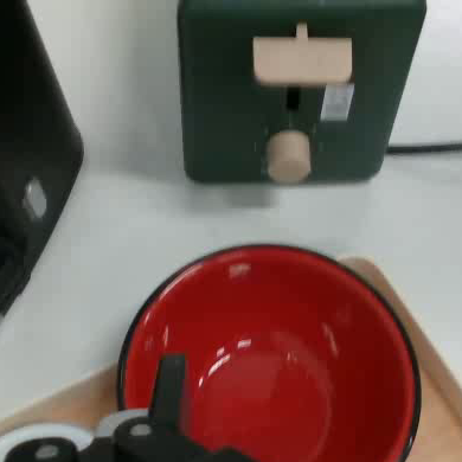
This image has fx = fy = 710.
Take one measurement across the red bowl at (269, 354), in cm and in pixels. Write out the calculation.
True span ≈ 15.2 cm
Edges: (146, 304), (418, 412)
Span in pixels = √((418 - 146)² + (412 - 304)²) = 293 px
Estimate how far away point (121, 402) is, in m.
0.37
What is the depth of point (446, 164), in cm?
50.1
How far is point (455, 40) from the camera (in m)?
0.55
